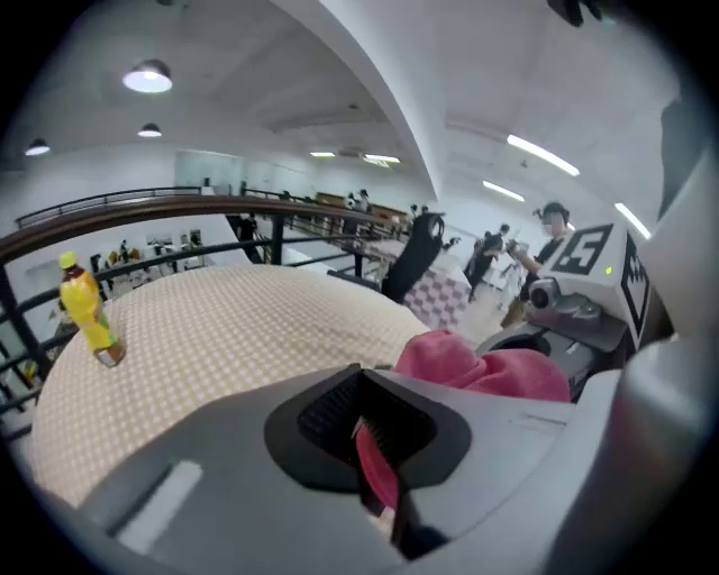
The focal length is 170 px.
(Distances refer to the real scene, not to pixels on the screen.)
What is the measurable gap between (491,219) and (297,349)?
25.635 feet

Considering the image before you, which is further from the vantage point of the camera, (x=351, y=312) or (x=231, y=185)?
(x=231, y=185)

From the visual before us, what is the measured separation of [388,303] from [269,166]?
8.586 m

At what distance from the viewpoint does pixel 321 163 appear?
683.5cm

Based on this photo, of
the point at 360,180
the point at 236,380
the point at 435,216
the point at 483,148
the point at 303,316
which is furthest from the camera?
the point at 360,180

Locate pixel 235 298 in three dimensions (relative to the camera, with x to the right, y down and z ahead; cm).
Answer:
(-37.2, 4.1, 44.0)

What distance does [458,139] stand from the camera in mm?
3410

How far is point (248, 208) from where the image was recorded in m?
0.739

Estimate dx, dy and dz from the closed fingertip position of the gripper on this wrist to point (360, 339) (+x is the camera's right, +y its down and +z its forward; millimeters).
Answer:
(-7, 84, 297)

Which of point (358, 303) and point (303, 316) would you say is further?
point (358, 303)

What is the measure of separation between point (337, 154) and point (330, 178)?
1294 millimetres

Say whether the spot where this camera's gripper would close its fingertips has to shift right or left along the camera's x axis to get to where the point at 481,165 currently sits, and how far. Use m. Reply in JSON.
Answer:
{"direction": "right", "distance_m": 4.041}

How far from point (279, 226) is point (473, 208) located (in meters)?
7.287

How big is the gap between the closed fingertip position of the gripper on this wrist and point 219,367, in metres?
0.324

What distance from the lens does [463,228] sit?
5.964m

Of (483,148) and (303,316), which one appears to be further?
(483,148)

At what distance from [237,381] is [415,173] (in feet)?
25.507

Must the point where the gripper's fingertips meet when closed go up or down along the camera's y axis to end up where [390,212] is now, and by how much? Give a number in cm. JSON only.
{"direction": "up", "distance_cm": 312.8}

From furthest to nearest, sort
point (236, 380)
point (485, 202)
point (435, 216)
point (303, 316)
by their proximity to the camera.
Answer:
point (485, 202) > point (435, 216) > point (303, 316) > point (236, 380)

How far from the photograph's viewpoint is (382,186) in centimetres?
659.0

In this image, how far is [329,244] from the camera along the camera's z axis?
4378mm

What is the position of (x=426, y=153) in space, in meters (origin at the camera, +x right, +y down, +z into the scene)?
(1.292, -2.550, 2.673)

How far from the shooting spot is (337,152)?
5891mm

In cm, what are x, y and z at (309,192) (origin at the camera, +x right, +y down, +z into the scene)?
(-270.3, -497.5, 829.2)

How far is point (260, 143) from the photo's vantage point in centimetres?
488.9

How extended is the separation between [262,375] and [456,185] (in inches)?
306.76

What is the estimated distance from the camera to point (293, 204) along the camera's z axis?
98.2cm
